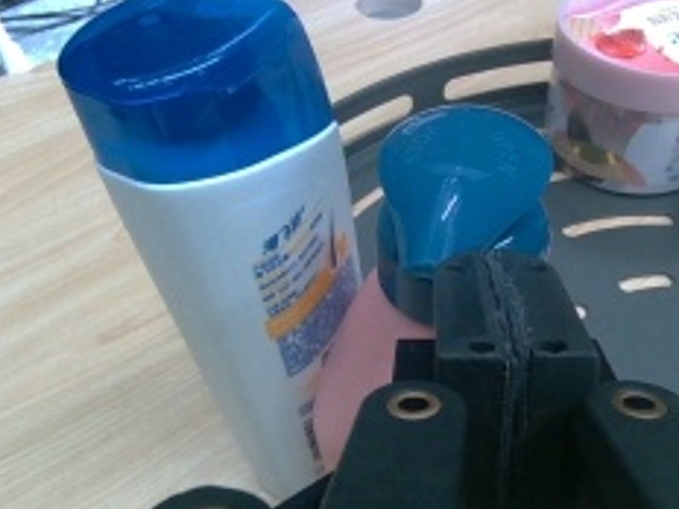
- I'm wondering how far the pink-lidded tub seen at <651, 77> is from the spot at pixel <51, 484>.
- roughly 28.9 cm
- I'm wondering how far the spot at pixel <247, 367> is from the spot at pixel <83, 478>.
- roughly 11.8 cm
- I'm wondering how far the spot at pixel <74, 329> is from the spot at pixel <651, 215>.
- roughly 27.5 cm
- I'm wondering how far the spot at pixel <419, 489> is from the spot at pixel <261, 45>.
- roughly 7.1 cm
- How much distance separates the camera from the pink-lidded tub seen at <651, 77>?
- roughly 26.2 cm
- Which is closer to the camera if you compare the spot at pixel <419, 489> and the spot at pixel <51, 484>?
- the spot at pixel <419, 489>
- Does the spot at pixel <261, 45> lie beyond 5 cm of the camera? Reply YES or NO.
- YES
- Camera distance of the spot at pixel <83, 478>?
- roughly 24.4 cm
